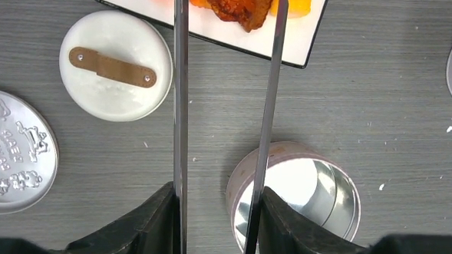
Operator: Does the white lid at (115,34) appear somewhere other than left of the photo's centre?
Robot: no
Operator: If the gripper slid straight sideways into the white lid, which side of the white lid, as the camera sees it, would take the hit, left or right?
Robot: right
